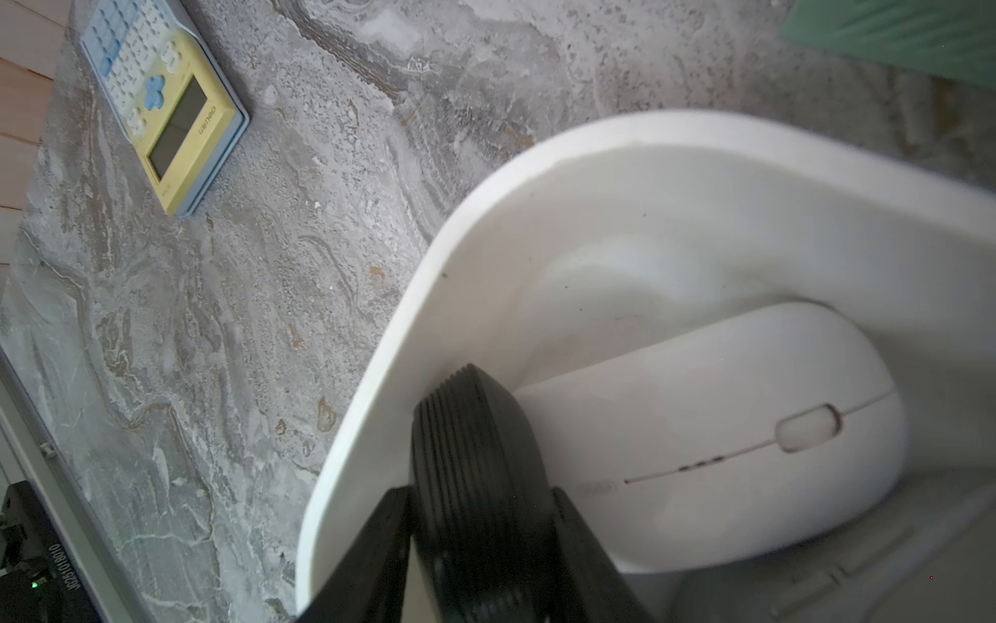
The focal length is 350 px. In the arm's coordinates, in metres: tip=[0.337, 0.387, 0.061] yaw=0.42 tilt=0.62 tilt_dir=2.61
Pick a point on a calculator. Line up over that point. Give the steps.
Calculator: at (181, 115)
Going straight down, the gripper lands at: (480, 505)
Gap right in the picture: about -0.205 m
Gap up in the picture: about 0.159 m
Picture right, in the arm's axes = (cos(yaw), sin(yaw)) = (cos(0.42), sin(0.42)) = (0.913, 0.408)
Picture up, in the arm's axes = (-sin(yaw), cos(yaw)) = (-0.408, 0.913)
Move = gap right * picture right + gap up * picture up = -0.205 * (0.913, 0.408) + 0.159 * (-0.408, 0.913) = (-0.252, 0.062) m
Target = tip + move = (0.337, 0.387) + (-0.252, 0.062) = (0.085, 0.449) m
Length of the move = sqrt((-0.252)^2 + 0.062^2) = 0.260 m
Lined up before the move (within 0.02 m)? 0.260 >= 0.02, so no
